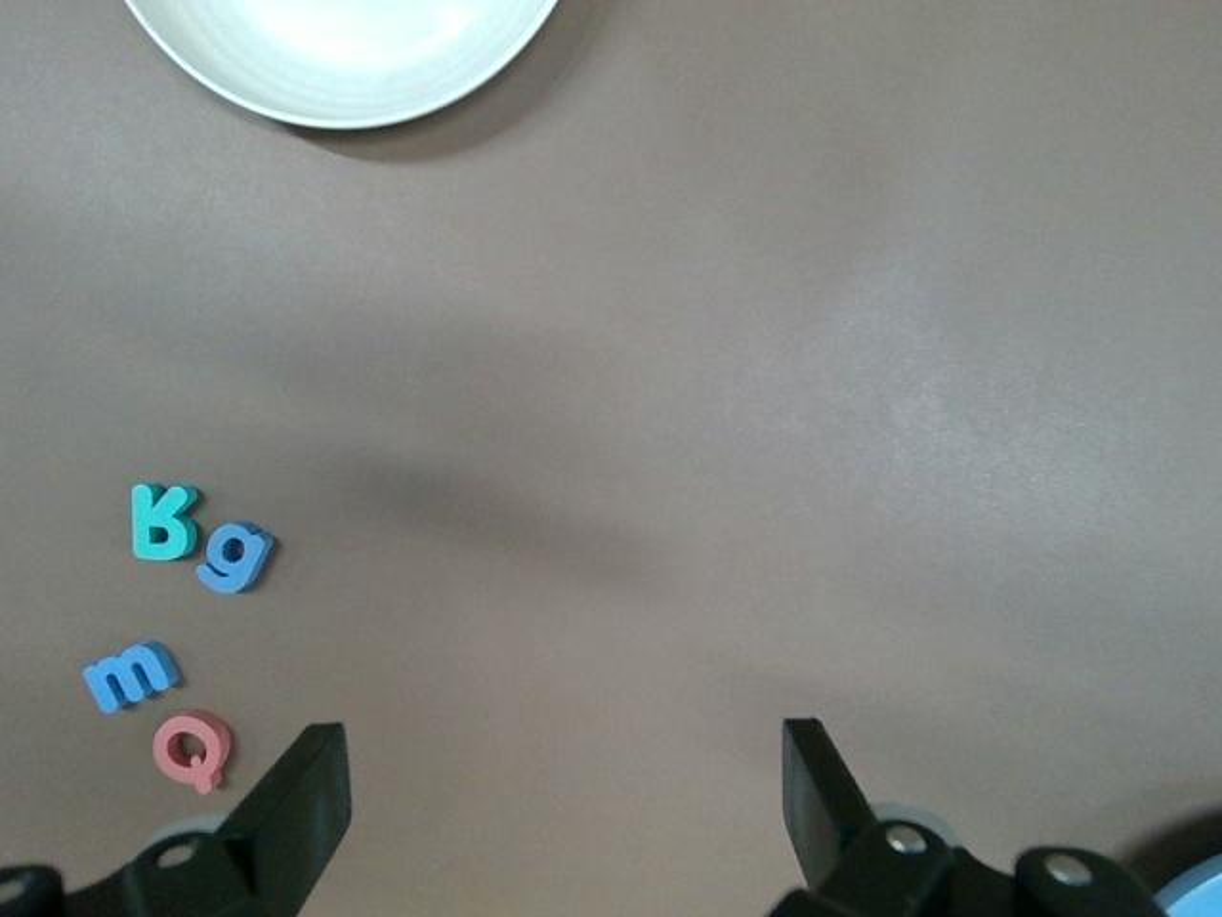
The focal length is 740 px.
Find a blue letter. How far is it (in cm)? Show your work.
Location: (239, 545)
Edges: (216, 591), (250, 524)
Apparent span = sqrt((250 - 216)^2 + (591 - 524)^2) = 75 px
Physical span: about 3.5 cm
Distance from the camera = focal length * physical span / apparent span = 740 * 3.5 / 75 = 34.5 cm
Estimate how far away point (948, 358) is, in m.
0.31
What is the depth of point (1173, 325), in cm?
30.7
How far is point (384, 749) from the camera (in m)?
0.34
